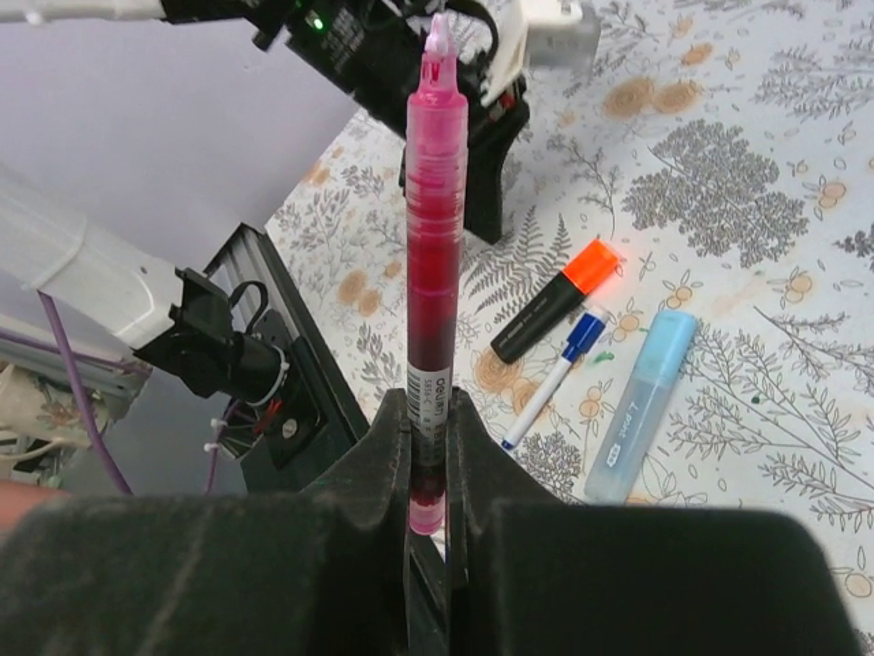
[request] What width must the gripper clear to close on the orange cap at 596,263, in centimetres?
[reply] 2.3 cm
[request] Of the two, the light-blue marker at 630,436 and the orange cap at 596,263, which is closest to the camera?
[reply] the light-blue marker
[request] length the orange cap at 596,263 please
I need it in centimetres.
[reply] 3.4 cm
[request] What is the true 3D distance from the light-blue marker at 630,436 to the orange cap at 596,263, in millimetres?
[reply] 122 mm
